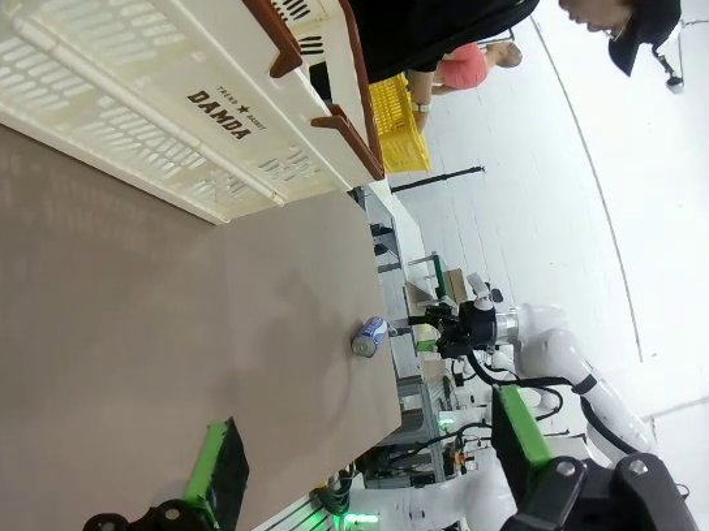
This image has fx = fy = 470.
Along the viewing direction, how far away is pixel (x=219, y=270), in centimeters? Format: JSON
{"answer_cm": 52.5}
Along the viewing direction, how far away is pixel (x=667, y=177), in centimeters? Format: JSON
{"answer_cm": 323.1}
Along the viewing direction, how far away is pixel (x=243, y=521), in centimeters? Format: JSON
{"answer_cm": 44.1}
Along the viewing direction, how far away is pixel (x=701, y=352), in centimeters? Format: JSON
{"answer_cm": 300.4}
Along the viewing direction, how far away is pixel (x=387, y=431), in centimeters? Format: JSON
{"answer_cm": 104.7}
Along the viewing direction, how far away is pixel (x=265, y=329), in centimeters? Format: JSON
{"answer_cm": 60.3}
